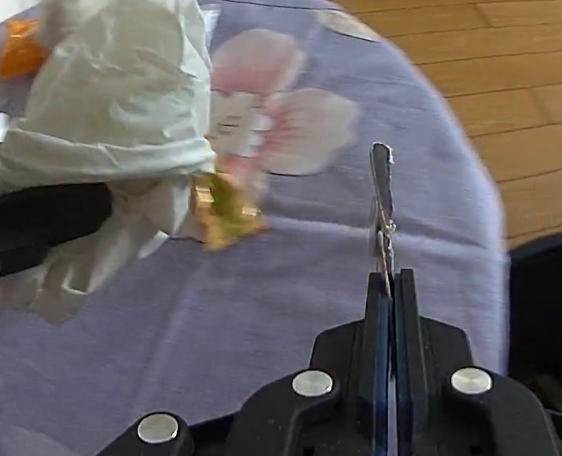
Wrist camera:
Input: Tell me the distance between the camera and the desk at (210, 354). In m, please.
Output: ~0.217m
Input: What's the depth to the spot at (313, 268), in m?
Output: ~0.228m
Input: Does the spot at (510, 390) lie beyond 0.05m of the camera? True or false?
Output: True
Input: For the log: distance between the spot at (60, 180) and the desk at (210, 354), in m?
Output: ~0.135m
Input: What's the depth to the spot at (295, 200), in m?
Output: ~0.251m
